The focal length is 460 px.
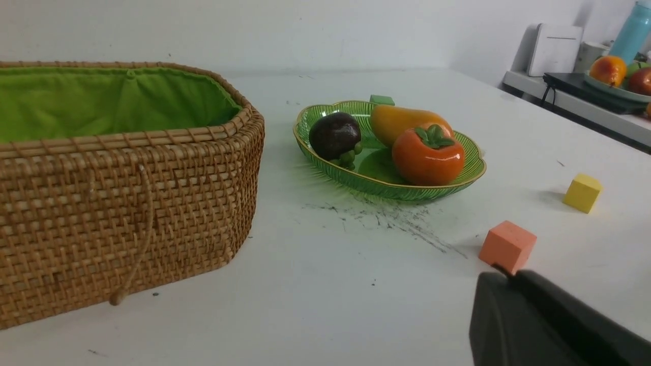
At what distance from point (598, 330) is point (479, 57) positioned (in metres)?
1.260

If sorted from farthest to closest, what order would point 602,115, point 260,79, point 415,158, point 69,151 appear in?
point 602,115, point 260,79, point 415,158, point 69,151

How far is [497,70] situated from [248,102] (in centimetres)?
111.2

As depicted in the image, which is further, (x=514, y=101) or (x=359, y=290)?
(x=514, y=101)

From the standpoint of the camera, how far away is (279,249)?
0.427 metres

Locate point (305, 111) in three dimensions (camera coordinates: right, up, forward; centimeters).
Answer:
(-3.2, 10.4, 61.8)

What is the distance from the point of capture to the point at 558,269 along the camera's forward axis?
47.0 centimetres

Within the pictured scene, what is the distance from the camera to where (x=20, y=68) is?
0.376 metres

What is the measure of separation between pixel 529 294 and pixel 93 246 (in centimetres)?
28.1

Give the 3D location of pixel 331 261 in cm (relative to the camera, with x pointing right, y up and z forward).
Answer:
(0.2, -6.8, 42.8)

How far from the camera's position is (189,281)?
365 mm

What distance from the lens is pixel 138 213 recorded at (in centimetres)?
30.5

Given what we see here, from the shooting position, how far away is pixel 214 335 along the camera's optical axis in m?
0.326

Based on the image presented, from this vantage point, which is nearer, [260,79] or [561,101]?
[260,79]

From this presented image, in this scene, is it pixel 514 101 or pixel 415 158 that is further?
pixel 514 101

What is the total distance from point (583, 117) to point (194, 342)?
115.1 cm

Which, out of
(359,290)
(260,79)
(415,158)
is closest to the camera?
(359,290)

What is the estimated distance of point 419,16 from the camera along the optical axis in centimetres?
102.7

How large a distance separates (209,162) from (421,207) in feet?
0.973

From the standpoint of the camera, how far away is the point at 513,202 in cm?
58.9

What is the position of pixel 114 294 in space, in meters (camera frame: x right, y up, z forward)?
(-0.139, -0.068, 0.298)

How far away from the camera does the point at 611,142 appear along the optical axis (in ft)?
2.906

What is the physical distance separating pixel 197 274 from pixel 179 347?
70mm
